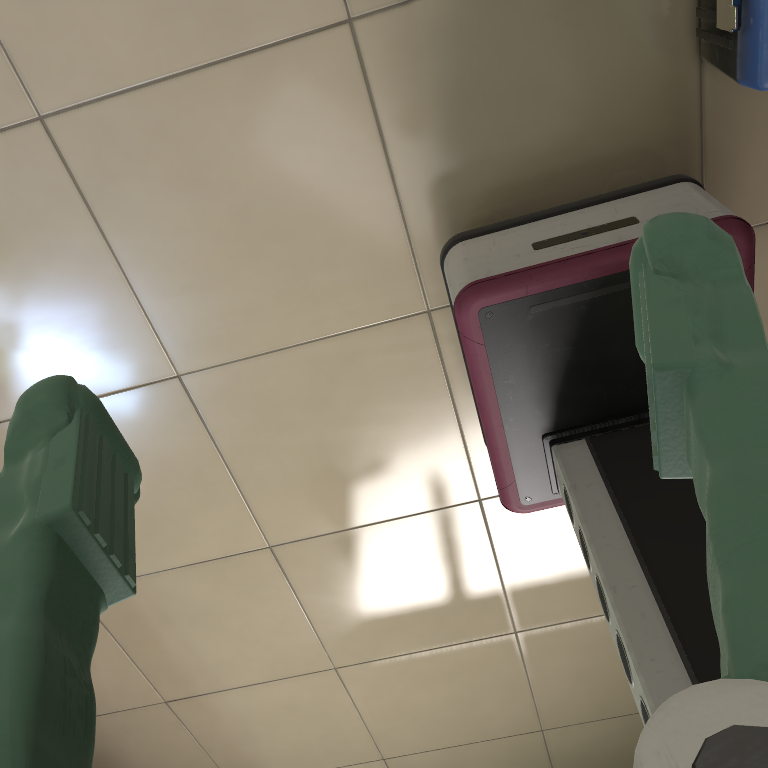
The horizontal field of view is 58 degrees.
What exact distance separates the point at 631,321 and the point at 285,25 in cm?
60.1

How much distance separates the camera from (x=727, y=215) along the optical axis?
0.858 meters

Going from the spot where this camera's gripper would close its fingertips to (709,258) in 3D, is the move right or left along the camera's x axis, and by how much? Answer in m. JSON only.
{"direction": "right", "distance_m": 0.055}

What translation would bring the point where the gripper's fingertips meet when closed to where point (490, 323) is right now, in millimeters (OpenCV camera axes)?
(143, -74, 774)

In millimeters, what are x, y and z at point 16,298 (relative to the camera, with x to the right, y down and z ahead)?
(-596, -139, 1129)

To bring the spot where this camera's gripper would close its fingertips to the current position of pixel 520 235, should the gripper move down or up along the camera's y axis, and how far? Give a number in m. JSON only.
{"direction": "up", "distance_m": 0.202}

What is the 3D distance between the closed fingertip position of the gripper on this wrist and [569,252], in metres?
0.812

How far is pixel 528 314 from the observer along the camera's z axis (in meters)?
0.904

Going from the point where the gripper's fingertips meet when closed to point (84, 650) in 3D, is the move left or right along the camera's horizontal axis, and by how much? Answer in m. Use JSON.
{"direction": "left", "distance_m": 0.039}

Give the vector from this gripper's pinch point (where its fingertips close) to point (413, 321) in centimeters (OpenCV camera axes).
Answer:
(5.4, -10.1, 104.5)

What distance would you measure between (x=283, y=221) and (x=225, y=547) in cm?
73.7

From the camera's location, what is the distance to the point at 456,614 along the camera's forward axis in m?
1.621

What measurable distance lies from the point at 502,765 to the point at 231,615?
3.251 feet

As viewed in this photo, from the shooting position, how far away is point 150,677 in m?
1.716

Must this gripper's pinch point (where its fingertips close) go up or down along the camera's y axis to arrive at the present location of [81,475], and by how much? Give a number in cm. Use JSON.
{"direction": "down", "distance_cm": 2.0}

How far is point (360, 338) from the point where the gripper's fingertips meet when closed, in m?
1.063

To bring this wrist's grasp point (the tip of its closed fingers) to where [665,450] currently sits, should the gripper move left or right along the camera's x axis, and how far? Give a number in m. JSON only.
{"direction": "right", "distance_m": 0.045}

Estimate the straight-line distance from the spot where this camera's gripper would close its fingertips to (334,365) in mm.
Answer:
1093

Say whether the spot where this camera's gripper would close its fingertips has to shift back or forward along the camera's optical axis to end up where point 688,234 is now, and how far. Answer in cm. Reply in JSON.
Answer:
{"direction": "back", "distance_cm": 2.5}

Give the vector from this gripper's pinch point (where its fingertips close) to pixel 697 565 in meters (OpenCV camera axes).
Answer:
(0.358, 0.210, 0.651)
